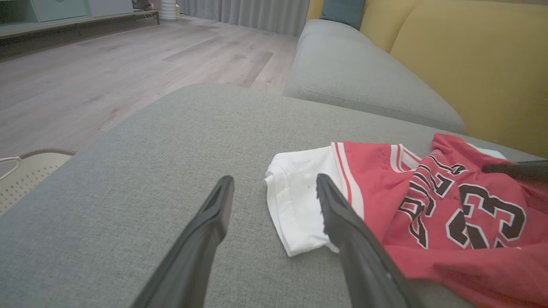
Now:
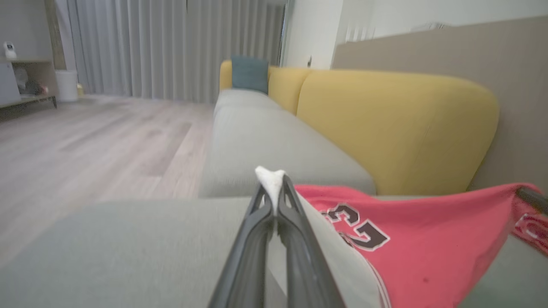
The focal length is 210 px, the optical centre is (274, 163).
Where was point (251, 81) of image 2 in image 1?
[344, 12]
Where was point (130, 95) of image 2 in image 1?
[219, 19]
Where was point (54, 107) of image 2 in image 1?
[157, 23]
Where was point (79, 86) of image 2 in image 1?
[178, 6]
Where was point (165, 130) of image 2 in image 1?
[248, 56]
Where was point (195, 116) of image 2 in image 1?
[276, 47]
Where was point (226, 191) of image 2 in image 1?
[307, 102]
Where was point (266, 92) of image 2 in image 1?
[358, 27]
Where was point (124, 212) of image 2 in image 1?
[231, 88]
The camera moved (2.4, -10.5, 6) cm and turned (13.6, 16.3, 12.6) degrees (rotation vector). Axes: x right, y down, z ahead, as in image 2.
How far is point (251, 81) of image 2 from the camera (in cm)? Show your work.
In image 1: (344, 12)
Lens distortion: small
With the camera's turn undone = (344, 12) rotated by (-13.6, -16.3, -12.6) degrees = (253, 77)
Parallax in y = 77 − 81 = -4 px, too small to triangulate
Depth by eye ≈ 257.3 cm
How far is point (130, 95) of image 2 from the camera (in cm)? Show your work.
In image 1: (219, 19)
Lens distortion: small
With the camera's turn undone = (219, 19) rotated by (-13.6, -16.3, -12.6) degrees = (133, 90)
Parallax in y = 90 − 95 = -5 px, too small to triangulate
Depth by eye ≈ 324.1 cm
